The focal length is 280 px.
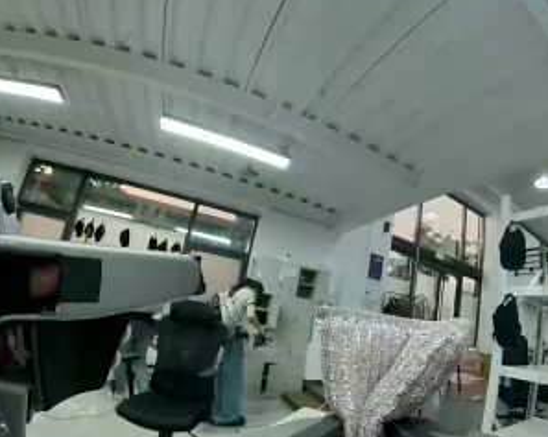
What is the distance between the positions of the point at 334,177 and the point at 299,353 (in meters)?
2.285

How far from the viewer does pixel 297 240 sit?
13.548 ft

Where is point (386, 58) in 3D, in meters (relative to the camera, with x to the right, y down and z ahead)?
(0.670, -1.105, 1.697)

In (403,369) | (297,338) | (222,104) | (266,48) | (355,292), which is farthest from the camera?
(355,292)

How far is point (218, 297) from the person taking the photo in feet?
8.750

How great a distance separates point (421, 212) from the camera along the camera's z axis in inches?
198.33

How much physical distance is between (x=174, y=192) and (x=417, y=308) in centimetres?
440.9

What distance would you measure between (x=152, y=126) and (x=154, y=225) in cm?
134.5

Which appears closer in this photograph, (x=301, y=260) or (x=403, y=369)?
(x=403, y=369)

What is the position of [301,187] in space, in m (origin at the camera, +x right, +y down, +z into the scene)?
(0.359, -0.426, 3.830)

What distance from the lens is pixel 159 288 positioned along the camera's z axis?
133 millimetres

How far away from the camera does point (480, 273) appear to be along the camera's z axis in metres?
4.838

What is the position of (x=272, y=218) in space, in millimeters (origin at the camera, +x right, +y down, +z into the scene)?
(-30, -2, 4126)

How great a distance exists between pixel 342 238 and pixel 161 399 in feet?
11.183

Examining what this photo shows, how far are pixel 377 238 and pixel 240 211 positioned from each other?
2.312 metres

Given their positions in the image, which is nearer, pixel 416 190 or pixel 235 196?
pixel 416 190

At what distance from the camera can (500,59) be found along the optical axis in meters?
1.309

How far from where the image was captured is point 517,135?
169.6cm

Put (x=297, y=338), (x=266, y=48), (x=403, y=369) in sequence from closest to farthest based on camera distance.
(x=403, y=369) < (x=266, y=48) < (x=297, y=338)

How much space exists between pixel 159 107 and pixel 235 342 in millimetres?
2393

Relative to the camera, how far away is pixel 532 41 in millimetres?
1092

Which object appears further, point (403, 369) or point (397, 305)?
point (397, 305)

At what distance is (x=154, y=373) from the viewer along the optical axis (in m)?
1.804
